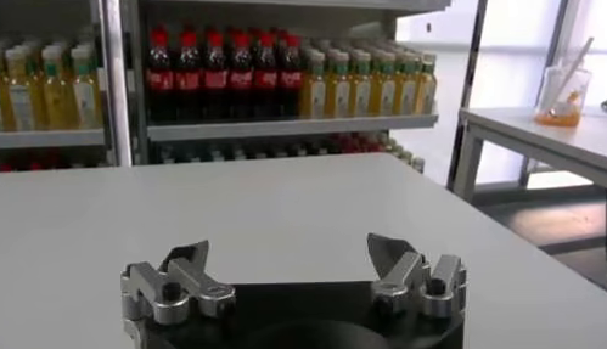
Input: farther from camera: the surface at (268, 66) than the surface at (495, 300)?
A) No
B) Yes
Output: B)
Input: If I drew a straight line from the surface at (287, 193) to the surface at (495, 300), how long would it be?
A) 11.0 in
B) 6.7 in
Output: A)
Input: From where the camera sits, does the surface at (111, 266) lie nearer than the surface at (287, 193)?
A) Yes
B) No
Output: A)
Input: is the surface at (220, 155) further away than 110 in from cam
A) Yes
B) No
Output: B)
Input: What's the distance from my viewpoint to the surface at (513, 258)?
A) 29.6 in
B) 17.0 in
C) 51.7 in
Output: B)
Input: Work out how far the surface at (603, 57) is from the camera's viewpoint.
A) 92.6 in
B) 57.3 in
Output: A)
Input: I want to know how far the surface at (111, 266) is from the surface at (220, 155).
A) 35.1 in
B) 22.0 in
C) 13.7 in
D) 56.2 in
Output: A)
